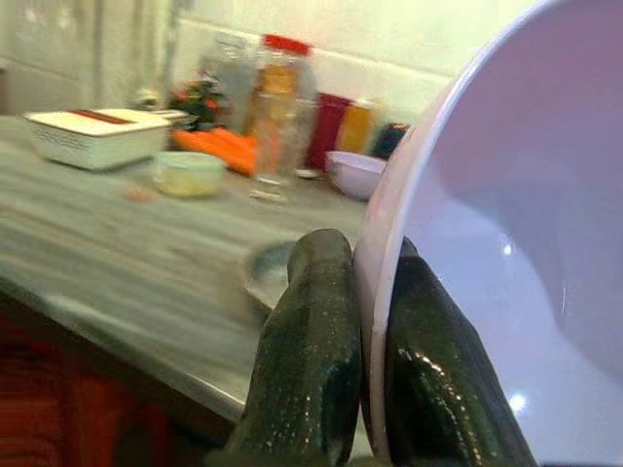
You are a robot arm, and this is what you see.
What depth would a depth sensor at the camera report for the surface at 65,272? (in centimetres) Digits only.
30.8
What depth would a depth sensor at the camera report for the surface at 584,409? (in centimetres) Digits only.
13.3
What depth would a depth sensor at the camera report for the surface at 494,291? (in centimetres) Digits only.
13.3
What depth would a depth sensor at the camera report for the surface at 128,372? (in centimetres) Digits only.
26.1
